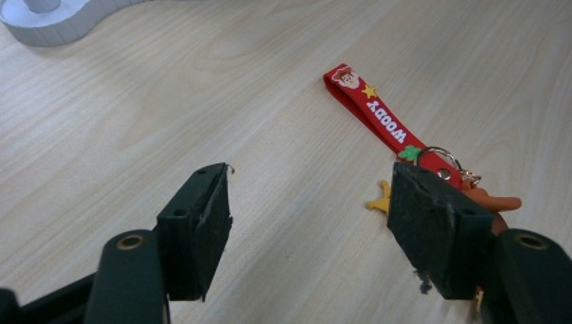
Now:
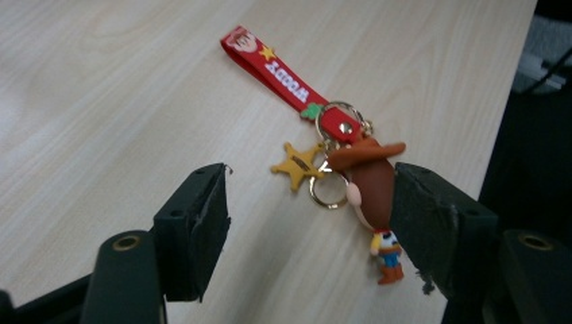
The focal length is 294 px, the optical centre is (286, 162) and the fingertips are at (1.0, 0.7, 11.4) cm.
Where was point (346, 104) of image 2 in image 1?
[444, 150]
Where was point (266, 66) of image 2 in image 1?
[367, 104]
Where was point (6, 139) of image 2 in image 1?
[121, 139]
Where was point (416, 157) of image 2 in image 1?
[517, 215]
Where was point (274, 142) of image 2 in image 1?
[369, 178]
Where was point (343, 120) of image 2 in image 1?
[441, 166]
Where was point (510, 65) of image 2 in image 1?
out of view
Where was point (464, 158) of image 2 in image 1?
[571, 225]
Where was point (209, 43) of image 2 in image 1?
[310, 76]
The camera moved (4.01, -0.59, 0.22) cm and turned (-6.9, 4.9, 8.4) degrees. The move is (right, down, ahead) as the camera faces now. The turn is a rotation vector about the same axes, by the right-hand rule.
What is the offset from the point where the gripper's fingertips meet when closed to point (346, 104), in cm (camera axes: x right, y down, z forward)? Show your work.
Same point in image 1: (444, 150)
Lens distortion: small
Corrected for the turn = (444, 150) rotated by (6.9, -4.9, -8.4) degrees = (409, 95)
Parallax in x = 409 - 346 = 63 px
Pixels from centre = 409 - 286 = 123 px
Depth = (focal length * move right - pixels from centre * move ahead) / parallax = (294 * 4.01 - 123 * 0.22) / 63 = (1178.94 - 27.06) / 63 = 1151.88 / 63 = 18.3 cm
Right of the camera = (x - centre x) * depth / focal length = (346 - 286) * 18.3 / 294 = 3.7 cm
Down from the camera = (y - centre y) * depth / focal length = (104 - 162) * 18.3 / 294 = -3.6 cm
From the fingertips = (right, down, depth) - fingertips = (3.7, -3.6, 18.3) - (1.0, 0.7, 11.4) = (2.7, -4.3, 6.9) cm
Between the fingers? no
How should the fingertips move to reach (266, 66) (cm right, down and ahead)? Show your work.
Same point in image 1: (367, 104)
Lens distortion: small
Corrected for the turn = (367, 104) rotated by (6.9, -4.9, -8.4) degrees = (331, 58)
Parallax in x = 331 - 266 = 65 px
Pixels from centre = 331 - 286 = 45 px
Depth = (focal length * move right - pixels from centre * move ahead) / parallax = (294 * 4.01 - 45 * 0.22) / 65 = (1178.94 - 9.9) / 65 = 1169.04 / 65 = 18.0 cm
Right of the camera = (x - centre x) * depth / focal length = (266 - 286) * 18.0 / 294 = -1.2 cm
Down from the camera = (y - centre y) * depth / focal length = (66 - 162) * 18.0 / 294 = -5.9 cm
From the fingertips = (right, down, depth) - fingertips = (-1.2, -5.9, 18.0) - (1.0, 0.7, 11.4) = (-2.2, -6.6, 6.6) cm
Between the fingers? no
